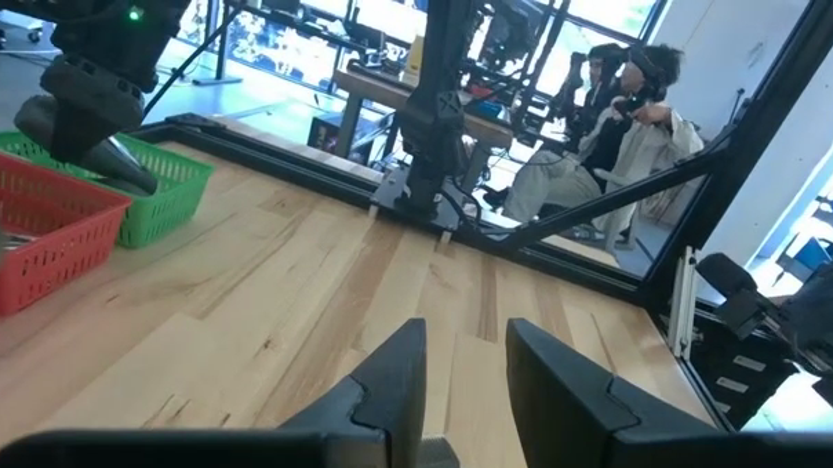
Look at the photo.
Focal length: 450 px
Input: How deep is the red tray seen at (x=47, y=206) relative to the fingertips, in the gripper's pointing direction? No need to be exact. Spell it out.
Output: Twenty-five centimetres.
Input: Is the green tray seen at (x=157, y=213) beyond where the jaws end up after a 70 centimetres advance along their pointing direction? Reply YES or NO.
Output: NO.
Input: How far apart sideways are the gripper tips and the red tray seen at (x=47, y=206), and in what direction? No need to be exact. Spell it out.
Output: Left by thirty-two centimetres.
